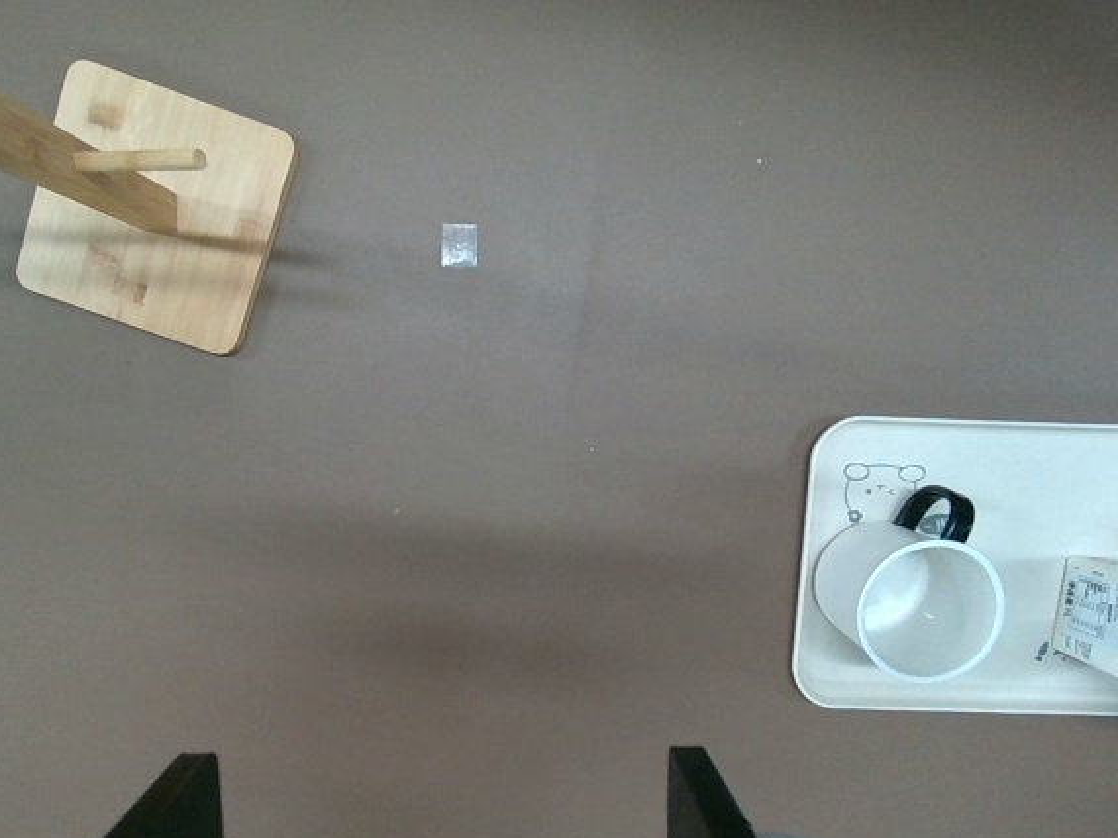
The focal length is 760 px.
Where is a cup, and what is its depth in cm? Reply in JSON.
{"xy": [918, 599], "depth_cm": 56.2}
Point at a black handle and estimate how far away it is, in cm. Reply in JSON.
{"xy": [928, 495], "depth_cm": 52.7}
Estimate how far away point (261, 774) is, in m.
0.578
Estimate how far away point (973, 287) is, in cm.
53.6
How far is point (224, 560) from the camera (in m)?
0.557
